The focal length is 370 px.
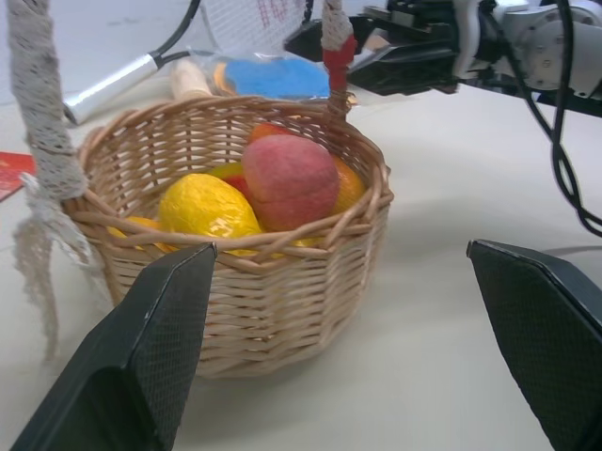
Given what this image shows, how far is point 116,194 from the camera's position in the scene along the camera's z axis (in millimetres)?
253

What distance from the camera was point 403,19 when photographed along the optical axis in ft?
0.814

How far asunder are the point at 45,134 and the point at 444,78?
0.753 feet

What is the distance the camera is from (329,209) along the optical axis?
247 millimetres

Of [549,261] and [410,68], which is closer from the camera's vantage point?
[549,261]

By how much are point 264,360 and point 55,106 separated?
0.162 m

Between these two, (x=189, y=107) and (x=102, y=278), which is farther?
(x=189, y=107)

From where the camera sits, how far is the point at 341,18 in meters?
0.224

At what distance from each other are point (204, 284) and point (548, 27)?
0.291 m

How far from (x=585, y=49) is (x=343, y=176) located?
18.3cm

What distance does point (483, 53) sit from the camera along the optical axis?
25.8 cm

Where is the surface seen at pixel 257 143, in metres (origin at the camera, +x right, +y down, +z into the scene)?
(-0.029, -0.056, 0.249)

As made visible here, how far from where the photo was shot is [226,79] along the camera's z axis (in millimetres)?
620

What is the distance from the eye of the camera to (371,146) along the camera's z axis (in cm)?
25.4

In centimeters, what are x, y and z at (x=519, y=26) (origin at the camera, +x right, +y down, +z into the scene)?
(15.3, -14.1, 25.7)

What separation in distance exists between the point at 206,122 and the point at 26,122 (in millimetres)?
159

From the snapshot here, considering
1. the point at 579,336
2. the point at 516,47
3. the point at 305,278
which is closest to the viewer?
the point at 579,336

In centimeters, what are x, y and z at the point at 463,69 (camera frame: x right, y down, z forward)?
(10.6, -10.3, 24.0)

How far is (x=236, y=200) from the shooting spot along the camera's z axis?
223mm

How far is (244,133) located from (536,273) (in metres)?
0.288

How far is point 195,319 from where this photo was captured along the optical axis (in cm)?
8.3

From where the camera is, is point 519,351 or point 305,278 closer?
point 519,351

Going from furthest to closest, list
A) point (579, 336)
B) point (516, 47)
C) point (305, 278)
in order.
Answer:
point (516, 47) > point (305, 278) > point (579, 336)
